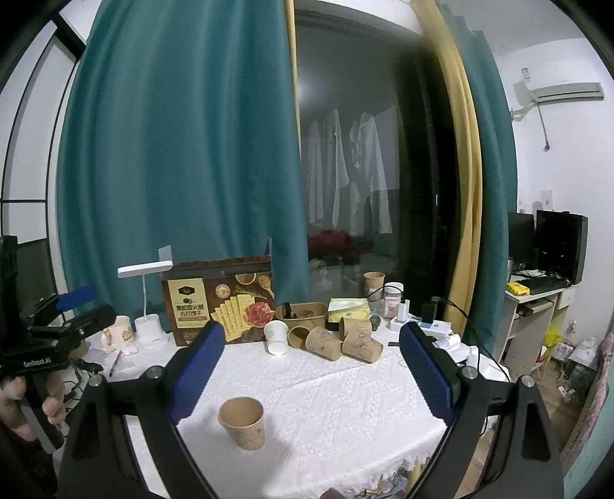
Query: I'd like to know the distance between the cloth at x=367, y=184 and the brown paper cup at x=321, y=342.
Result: I get 963 mm.
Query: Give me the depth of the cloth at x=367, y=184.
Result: Close to 1251 mm.
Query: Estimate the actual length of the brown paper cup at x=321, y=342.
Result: I make the brown paper cup at x=321, y=342 about 95 mm.
